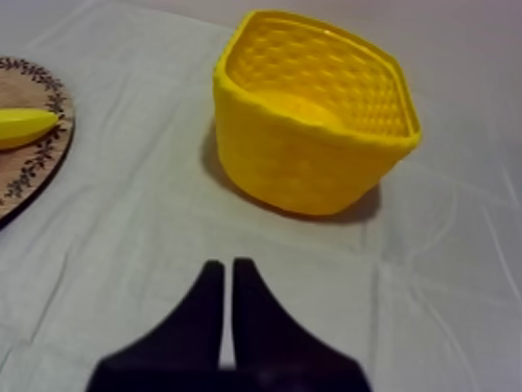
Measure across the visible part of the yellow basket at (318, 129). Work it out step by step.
Real size ≈ 15.5 cm
Edges: (214, 76), (399, 158)
Size in the image = √((399 − 214)² + (158 − 76)²) = 202 px
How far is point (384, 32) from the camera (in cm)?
55.5
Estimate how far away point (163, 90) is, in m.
0.446
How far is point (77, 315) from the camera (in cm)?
25.4
